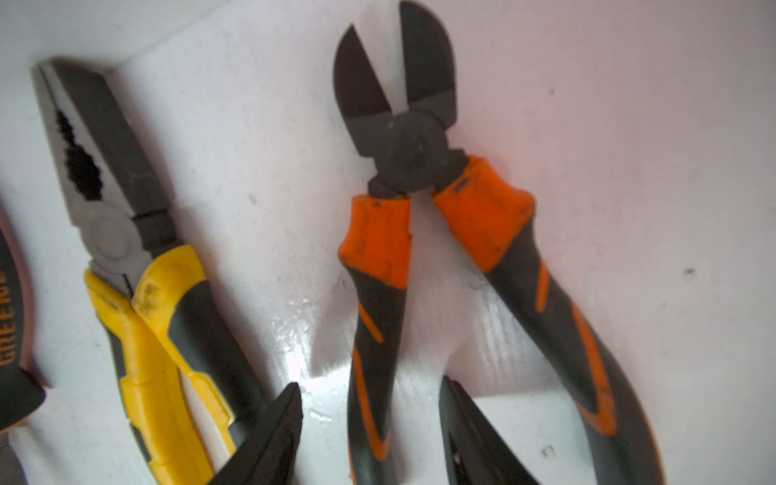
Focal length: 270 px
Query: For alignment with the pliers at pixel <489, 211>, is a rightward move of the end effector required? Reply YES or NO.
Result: YES
